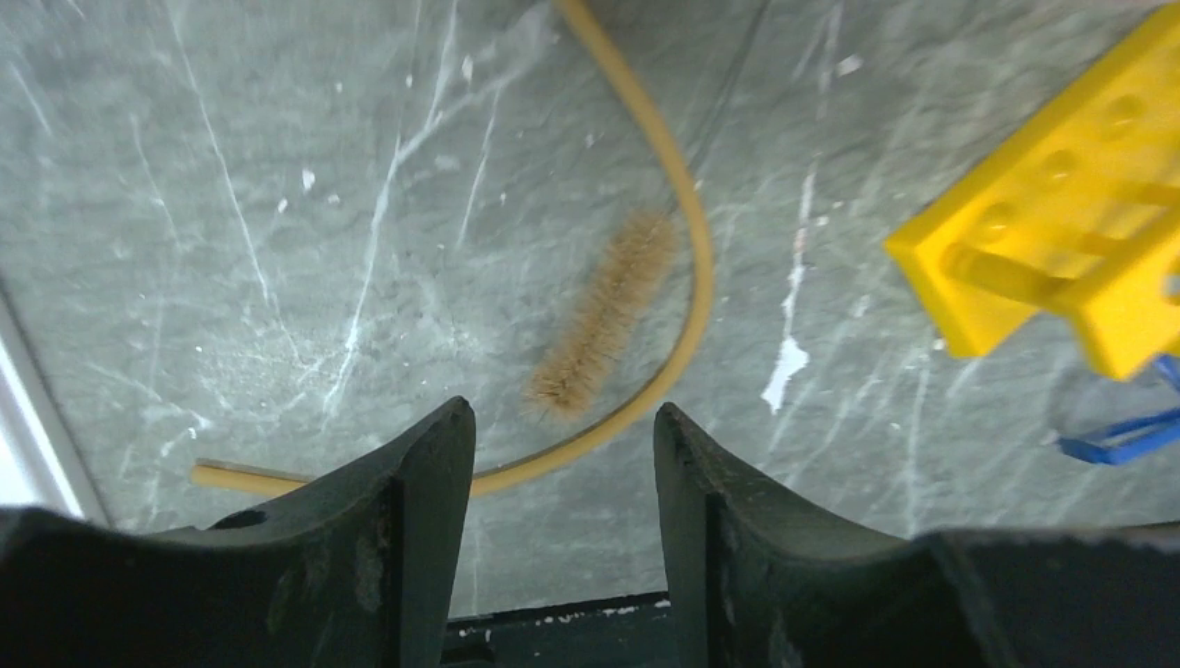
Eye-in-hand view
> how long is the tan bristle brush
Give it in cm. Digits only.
9.5
